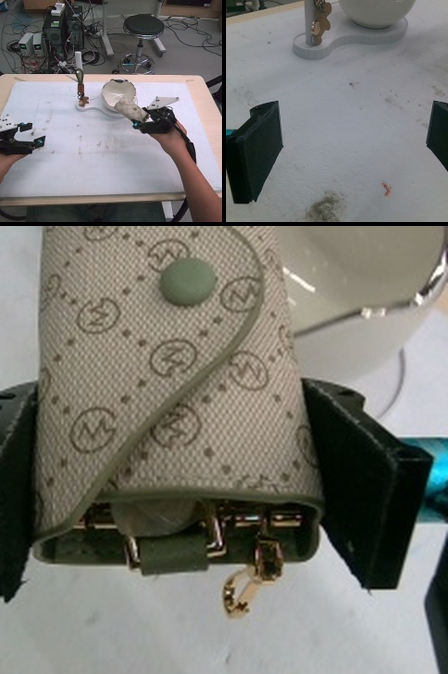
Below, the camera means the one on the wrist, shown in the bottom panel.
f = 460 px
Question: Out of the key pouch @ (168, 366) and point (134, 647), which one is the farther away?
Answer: Looks like point (134, 647).

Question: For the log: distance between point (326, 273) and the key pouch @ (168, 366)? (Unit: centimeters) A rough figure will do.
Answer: Just about 21 cm.

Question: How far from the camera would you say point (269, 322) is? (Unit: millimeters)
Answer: It's about 101 mm away.

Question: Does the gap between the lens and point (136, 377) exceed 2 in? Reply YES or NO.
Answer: YES

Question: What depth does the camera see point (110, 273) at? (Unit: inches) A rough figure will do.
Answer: 4 in or so.

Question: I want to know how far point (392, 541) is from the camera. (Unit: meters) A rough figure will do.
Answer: Somewhere near 0.09 m.

